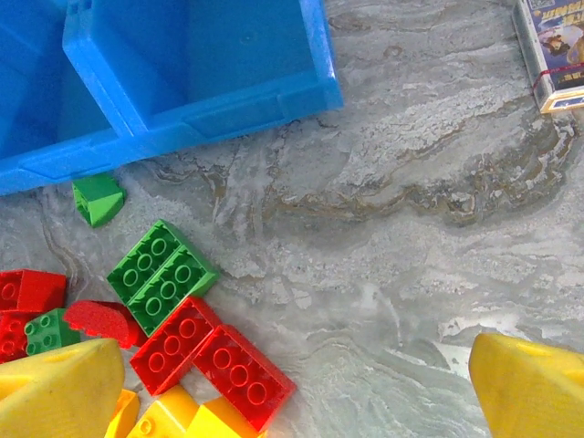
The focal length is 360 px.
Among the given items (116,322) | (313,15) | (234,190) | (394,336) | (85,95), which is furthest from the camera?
(85,95)

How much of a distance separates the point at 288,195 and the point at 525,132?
0.170 metres

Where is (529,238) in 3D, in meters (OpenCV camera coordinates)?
(0.149, 0.012, 0.222)

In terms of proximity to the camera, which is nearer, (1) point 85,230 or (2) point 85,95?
(1) point 85,230

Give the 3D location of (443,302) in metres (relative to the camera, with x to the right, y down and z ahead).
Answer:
(0.096, 0.053, 0.226)

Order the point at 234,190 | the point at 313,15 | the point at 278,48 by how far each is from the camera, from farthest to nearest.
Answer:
the point at 278,48 > the point at 234,190 > the point at 313,15

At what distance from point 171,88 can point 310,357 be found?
241mm

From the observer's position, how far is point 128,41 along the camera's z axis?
255 millimetres

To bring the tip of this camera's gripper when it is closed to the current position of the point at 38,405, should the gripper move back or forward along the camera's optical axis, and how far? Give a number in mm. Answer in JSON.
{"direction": "back", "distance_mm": 28}

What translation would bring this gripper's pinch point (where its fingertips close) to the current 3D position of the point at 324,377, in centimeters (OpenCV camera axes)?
(1.9, 6.8, 14.0)

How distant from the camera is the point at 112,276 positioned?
276 mm

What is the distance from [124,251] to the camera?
0.305 m

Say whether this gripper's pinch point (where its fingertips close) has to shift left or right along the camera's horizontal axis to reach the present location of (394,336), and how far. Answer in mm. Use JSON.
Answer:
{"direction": "right", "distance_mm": 64}

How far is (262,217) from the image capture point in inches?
10.94

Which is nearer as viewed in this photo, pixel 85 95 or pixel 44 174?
pixel 44 174

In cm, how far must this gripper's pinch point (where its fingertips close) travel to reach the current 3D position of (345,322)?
15.4

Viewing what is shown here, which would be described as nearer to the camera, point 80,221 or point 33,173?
point 33,173

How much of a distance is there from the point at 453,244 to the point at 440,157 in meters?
0.063

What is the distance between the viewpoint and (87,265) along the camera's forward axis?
1.026ft

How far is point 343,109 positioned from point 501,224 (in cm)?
14.2

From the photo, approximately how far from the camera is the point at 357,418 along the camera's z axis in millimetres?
222

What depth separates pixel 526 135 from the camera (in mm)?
239

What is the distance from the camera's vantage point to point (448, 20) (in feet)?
0.918

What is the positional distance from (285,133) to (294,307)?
0.457 feet

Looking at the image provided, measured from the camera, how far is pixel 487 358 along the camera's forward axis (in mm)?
87

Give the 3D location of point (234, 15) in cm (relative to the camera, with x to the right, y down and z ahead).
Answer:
(-5.7, -19.6, 34.0)

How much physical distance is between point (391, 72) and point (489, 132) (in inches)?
3.49
